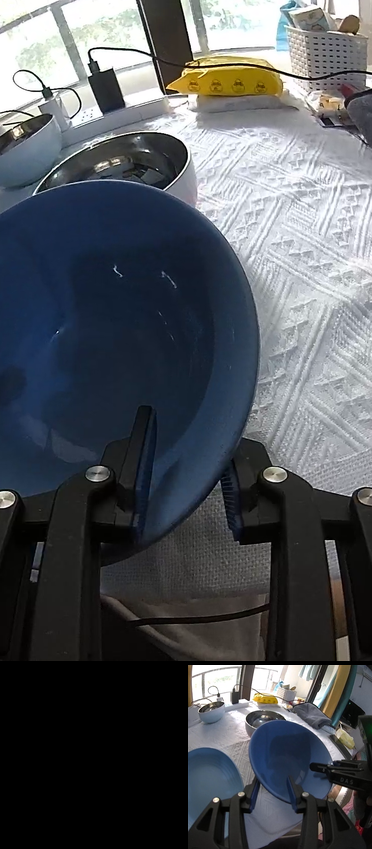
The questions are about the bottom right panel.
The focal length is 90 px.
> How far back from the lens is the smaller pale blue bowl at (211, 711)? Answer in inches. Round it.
8
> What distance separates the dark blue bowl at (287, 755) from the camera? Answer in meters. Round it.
0.21
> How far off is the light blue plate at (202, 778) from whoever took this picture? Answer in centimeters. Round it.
13
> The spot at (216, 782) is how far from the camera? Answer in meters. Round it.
0.14
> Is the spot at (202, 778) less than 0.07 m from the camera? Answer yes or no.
no
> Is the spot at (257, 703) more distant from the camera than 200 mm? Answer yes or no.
yes
